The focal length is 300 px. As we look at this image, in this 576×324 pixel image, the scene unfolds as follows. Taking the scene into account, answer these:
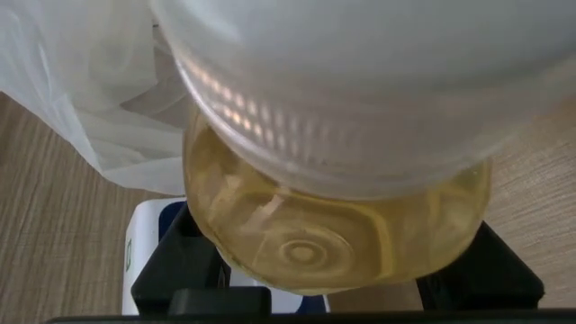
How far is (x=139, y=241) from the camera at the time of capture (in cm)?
15.8

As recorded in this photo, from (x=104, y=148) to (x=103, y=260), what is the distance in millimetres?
76

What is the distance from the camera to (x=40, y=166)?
0.20 metres

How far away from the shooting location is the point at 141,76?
27.7cm

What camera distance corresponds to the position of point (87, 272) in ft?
0.60

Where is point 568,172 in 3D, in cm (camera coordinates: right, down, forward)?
(25.2, 1.0, 26.0)

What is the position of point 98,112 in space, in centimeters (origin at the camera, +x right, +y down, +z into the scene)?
(-14.5, -3.8, 22.7)

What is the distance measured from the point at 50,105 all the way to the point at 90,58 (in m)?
0.08

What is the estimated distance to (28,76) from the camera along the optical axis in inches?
6.72

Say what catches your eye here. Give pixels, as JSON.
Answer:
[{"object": "cap", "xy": [361, 73]}]

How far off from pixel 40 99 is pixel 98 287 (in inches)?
4.70

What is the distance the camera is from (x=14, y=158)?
20.1cm

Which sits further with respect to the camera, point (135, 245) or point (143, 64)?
point (143, 64)

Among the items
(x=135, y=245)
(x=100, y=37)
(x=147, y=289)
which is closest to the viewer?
(x=147, y=289)

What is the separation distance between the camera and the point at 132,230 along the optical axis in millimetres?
167

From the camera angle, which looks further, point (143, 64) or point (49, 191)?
point (143, 64)

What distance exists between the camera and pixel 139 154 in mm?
181

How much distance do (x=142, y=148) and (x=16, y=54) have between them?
3.51 inches
